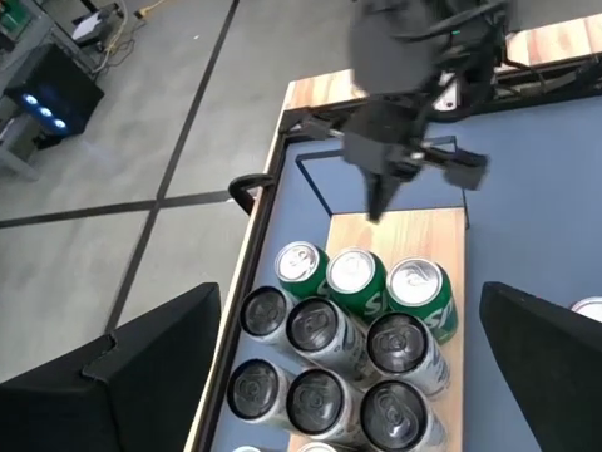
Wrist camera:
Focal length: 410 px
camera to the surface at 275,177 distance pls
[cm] About 75.9 cm
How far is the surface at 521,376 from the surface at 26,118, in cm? About 311.5 cm
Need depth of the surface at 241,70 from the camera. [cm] About 242.9 cm
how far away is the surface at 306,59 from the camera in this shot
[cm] About 221.2 cm
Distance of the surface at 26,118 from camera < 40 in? No
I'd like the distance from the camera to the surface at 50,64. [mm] About 2480 mm
